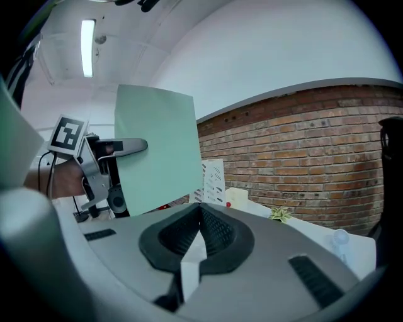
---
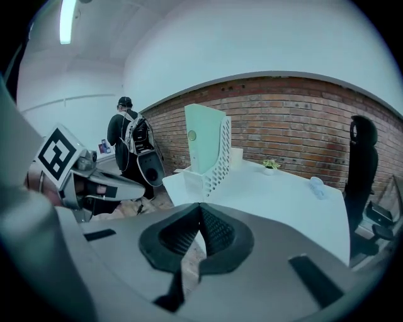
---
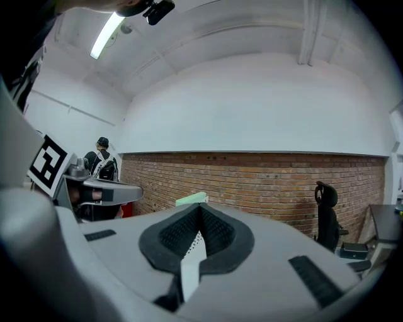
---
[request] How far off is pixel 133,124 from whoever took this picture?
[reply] 178.4 centimeters or so.
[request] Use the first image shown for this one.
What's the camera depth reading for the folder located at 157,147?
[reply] Its depth is about 22.0 centimeters.
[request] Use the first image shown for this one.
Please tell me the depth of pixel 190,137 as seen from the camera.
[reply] It's 29.0 centimeters away.
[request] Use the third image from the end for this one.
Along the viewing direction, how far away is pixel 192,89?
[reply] Close to 87.9 centimeters.
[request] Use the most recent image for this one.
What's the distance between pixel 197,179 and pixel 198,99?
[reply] Somewhere around 101.7 centimeters.
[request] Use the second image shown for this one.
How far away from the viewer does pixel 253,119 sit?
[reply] 73.6 centimeters or so.
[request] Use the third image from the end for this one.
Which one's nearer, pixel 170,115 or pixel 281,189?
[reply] It's pixel 170,115.
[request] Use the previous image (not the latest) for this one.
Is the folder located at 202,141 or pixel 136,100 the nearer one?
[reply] The folder located at 202,141 sits closer.
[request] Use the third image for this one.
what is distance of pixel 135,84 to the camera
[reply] Close to 174.6 centimeters.
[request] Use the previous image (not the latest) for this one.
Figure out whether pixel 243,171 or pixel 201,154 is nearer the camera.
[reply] That would be pixel 201,154.
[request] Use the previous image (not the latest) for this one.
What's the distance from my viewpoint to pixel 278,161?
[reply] Roughly 71.6 centimeters.
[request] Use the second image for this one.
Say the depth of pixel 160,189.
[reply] Roughly 160.9 centimeters.
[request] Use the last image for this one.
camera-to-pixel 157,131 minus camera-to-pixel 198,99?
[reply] Just about 21.9 centimeters.
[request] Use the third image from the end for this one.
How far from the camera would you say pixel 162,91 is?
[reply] 22.5 centimeters.
